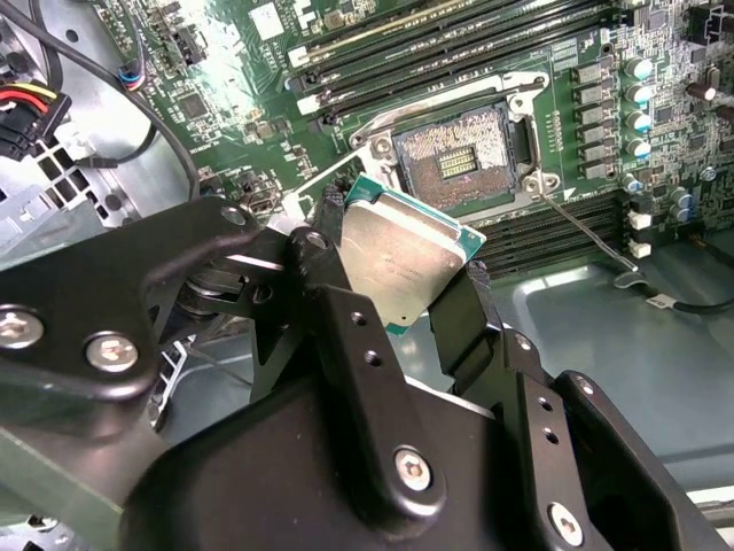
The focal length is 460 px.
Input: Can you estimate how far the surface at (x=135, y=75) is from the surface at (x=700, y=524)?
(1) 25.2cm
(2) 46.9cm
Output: 1
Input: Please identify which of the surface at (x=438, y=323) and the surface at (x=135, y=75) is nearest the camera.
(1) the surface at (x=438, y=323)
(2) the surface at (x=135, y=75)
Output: 1
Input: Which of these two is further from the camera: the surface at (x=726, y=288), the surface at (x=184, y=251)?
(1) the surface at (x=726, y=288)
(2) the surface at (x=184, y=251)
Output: 1
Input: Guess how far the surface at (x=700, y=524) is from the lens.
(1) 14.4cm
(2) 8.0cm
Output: 2
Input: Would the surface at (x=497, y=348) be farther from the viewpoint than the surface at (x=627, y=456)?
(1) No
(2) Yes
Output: 2
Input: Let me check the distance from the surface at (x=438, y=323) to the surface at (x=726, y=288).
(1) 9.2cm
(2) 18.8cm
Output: 2
